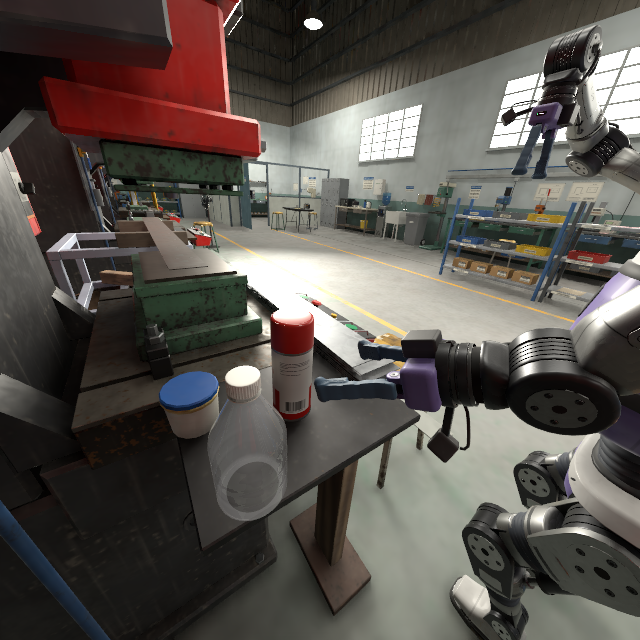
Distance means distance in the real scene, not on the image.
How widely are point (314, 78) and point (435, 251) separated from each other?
366.88 inches

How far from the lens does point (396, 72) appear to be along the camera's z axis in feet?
24.964

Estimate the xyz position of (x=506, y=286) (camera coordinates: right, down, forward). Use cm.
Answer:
(305.8, -54.9, 428.1)

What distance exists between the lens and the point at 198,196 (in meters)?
11.149

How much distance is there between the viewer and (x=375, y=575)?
36.16 inches

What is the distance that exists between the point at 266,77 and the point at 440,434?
50.510ft

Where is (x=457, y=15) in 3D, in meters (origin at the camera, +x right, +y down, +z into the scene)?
(3.223, -7.138, 6.122)

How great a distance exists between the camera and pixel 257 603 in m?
0.841

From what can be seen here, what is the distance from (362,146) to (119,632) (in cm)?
1098.5

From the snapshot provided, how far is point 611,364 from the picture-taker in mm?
178

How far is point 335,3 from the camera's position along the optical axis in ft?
29.460

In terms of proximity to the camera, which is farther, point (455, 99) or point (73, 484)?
point (455, 99)

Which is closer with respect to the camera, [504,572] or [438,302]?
[504,572]

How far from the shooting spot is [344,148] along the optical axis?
9.798 metres

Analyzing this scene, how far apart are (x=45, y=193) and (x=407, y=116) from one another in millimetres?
8681

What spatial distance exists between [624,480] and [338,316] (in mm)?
837

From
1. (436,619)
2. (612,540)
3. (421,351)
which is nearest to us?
(421,351)

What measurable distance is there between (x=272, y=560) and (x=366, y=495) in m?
0.453

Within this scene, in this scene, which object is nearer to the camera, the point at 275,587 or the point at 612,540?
the point at 612,540

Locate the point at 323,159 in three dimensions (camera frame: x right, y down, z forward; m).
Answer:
(0.146, -6.715, 10.927)

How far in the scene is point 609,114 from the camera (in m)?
4.460

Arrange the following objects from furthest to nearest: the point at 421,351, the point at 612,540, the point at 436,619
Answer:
the point at 436,619 → the point at 612,540 → the point at 421,351

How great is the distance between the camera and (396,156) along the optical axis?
8.026 meters
